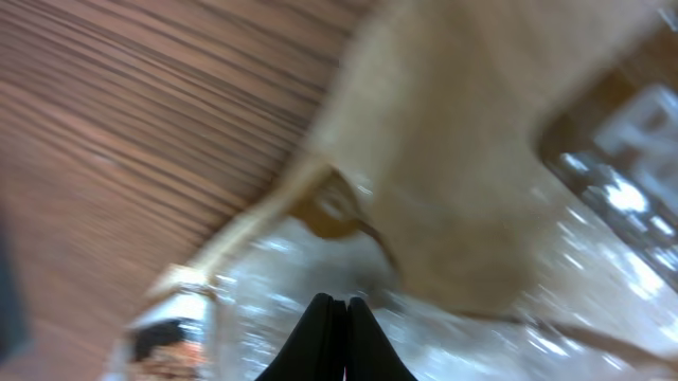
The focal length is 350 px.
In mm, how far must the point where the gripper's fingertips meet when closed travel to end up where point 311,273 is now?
25

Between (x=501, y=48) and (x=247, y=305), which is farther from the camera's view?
(x=247, y=305)

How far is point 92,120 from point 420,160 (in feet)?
0.442

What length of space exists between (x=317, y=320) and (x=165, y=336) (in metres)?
0.079

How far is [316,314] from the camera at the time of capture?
0.260 ft

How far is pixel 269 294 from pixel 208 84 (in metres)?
0.075

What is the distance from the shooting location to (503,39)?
0.086m

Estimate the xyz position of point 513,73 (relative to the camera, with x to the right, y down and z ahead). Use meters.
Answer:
(0.045, -0.031, 0.089)

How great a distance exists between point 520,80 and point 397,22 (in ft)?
0.117

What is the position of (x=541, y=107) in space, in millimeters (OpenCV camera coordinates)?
(53, -22, 90)

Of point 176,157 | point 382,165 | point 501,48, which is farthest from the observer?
point 176,157

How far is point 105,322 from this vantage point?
8.14 inches

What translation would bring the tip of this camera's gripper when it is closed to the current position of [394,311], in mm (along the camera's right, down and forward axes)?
(20, 8, 23)

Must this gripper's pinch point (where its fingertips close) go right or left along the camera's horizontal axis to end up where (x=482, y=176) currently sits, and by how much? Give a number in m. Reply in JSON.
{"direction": "right", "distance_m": 0.043}

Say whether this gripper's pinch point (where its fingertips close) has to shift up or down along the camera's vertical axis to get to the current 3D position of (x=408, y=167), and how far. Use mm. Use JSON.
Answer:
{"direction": "up", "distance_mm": 41}

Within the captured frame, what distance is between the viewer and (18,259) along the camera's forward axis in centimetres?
21.2

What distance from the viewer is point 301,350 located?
0.207ft

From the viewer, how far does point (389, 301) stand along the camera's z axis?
118 mm

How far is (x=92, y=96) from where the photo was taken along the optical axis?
0.137m

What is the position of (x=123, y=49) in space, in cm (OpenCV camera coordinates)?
(-7.8, -5.1, 12.3)

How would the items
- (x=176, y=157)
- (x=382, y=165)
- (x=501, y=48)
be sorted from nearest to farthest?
1. (x=501, y=48)
2. (x=382, y=165)
3. (x=176, y=157)

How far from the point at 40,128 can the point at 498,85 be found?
19.1 centimetres

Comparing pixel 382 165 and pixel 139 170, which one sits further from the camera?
pixel 139 170

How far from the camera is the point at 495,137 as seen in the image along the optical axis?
0.097 m

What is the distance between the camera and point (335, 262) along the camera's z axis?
0.117 m

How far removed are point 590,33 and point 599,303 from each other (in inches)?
3.16

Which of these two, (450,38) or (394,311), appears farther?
(394,311)
